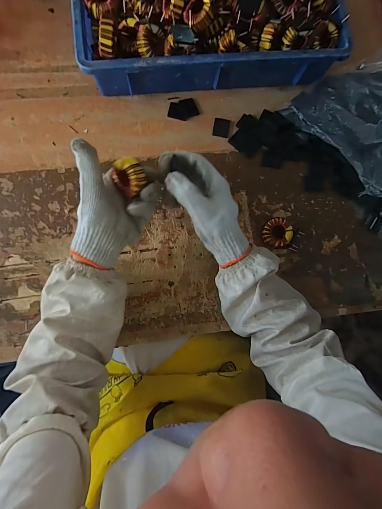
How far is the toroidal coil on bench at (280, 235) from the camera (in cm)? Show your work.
Edges: (261, 233), (295, 233)
Physical span ≈ 5.7 cm
Span in pixels = 295 - 261 = 34 px
Focal length ≈ 260 px
Distance = focal length × physical span / span in pixels = 260 × 5.7 / 34 = 43.6 cm
